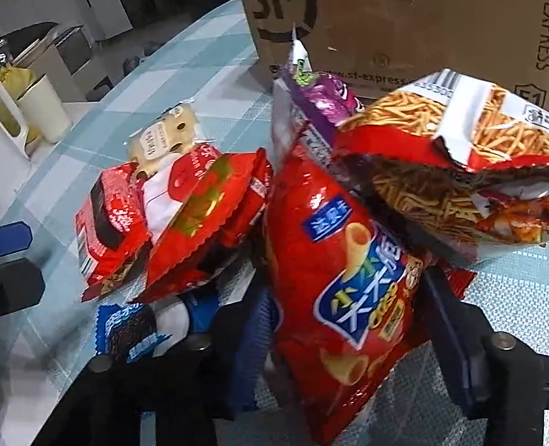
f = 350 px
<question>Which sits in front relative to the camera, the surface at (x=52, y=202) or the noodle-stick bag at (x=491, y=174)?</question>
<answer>the noodle-stick bag at (x=491, y=174)</answer>
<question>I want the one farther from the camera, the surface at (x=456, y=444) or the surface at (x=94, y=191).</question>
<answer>the surface at (x=94, y=191)</answer>
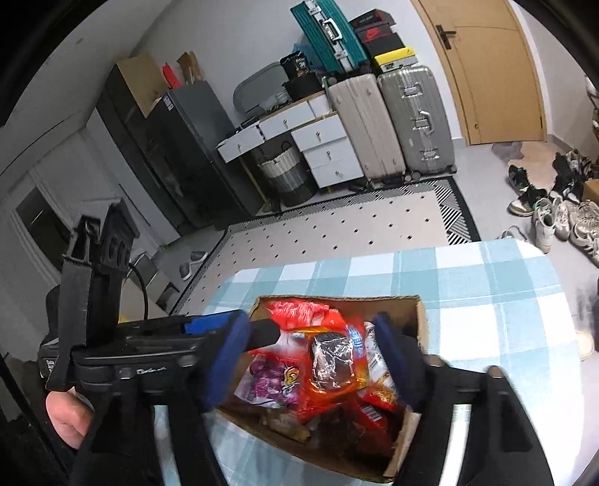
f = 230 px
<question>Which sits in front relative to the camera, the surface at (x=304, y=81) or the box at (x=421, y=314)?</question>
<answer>the box at (x=421, y=314)</answer>
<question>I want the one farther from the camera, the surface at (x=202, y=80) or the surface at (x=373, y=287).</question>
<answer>the surface at (x=202, y=80)</answer>
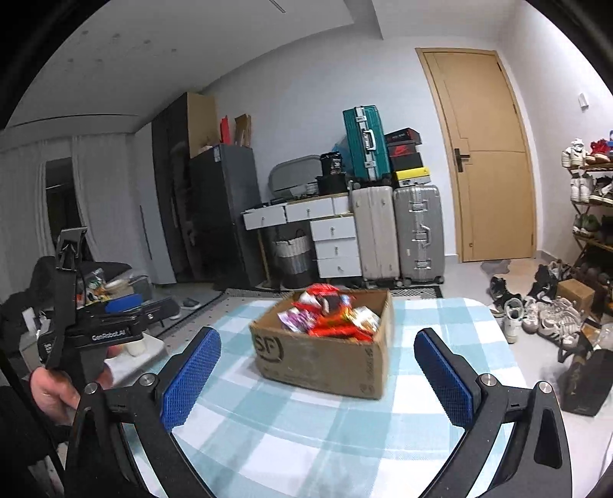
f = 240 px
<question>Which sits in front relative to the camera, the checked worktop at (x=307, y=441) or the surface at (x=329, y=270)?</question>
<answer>the checked worktop at (x=307, y=441)</answer>
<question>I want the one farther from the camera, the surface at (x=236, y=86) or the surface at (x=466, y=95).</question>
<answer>the surface at (x=236, y=86)</answer>
